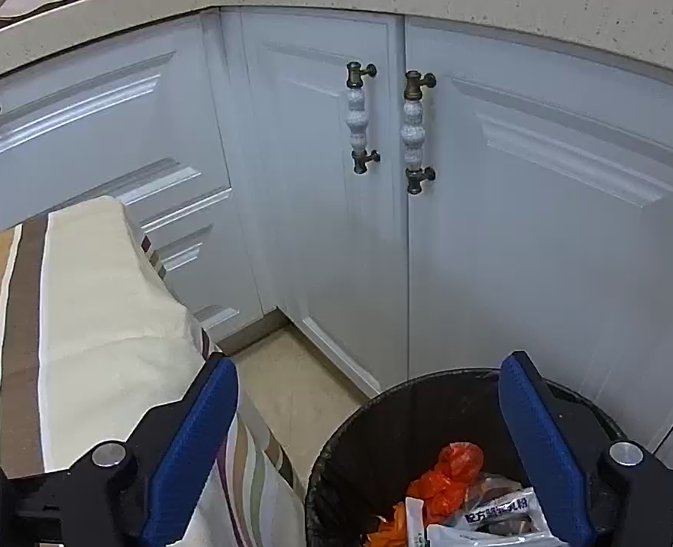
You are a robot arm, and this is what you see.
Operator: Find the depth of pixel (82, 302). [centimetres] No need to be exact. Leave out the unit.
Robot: 27
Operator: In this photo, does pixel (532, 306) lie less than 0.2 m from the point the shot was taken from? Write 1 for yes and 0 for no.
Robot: 0
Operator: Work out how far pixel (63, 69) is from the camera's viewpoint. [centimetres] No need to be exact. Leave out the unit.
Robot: 53
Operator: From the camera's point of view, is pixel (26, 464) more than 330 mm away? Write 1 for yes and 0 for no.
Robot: 0
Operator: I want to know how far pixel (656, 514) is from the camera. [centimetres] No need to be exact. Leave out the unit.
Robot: 5
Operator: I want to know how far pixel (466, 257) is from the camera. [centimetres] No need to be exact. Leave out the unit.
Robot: 45
